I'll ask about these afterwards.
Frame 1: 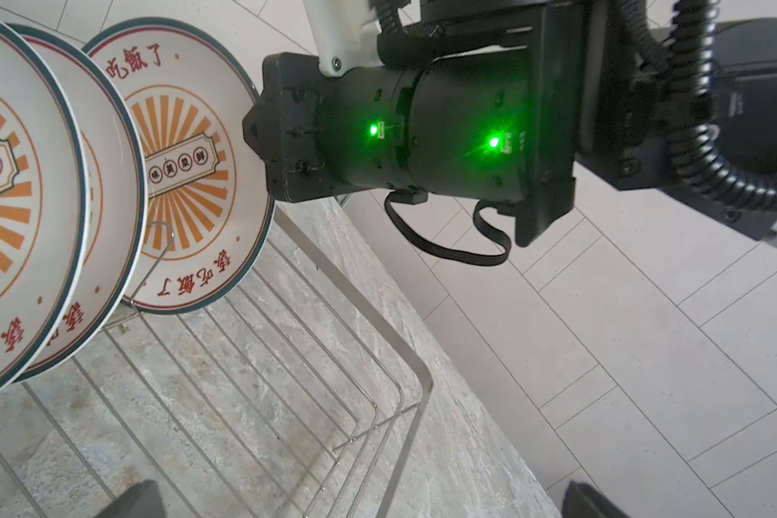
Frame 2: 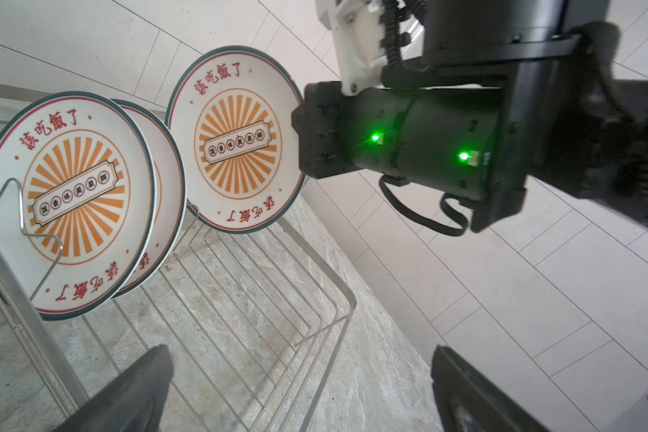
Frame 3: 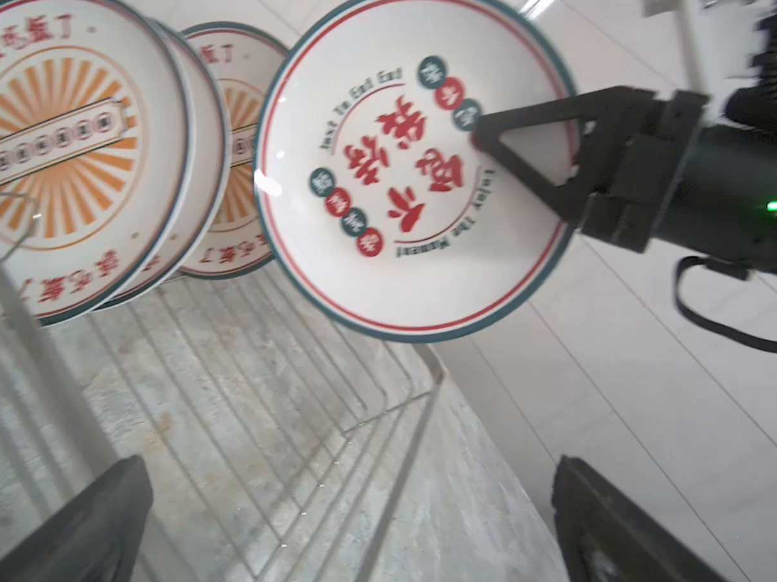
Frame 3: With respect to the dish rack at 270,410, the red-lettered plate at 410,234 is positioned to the right in the frame.
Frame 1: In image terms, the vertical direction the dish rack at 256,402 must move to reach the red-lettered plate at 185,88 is up.
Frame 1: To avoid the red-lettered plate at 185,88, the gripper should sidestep right.
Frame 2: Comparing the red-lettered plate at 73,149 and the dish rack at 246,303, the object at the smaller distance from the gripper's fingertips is the red-lettered plate.
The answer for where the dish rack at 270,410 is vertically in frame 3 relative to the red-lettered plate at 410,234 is down.
